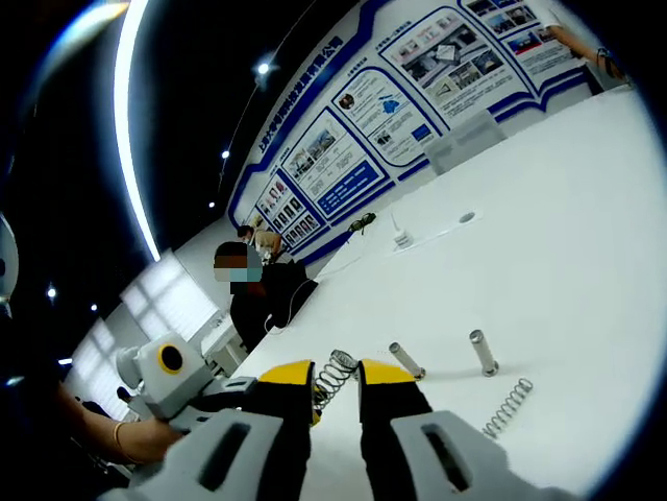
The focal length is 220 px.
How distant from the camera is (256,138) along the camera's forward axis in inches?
108.71

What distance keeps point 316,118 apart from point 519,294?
8.594ft

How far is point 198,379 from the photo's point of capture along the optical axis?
15.1cm

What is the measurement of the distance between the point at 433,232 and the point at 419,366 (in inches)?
14.00

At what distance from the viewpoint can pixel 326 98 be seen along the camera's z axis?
1.936m

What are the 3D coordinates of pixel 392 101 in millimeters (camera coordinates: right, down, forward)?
(526, -1494, 1660)

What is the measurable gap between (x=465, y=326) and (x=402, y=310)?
5.02 inches

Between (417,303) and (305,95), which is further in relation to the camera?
(305,95)

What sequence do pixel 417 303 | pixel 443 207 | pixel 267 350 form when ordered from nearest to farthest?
pixel 417 303 → pixel 443 207 → pixel 267 350

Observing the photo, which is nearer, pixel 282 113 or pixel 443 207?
pixel 443 207

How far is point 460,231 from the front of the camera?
39.6 cm

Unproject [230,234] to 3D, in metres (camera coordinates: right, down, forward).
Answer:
(-2.455, -0.548, 4.614)

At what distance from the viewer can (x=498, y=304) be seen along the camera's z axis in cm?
19.8

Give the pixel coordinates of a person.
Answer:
(249, 287)

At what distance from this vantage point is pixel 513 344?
5.71 inches

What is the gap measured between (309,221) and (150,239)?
2.694 metres

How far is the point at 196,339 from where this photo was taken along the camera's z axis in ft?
11.492

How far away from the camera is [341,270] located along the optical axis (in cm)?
77.1
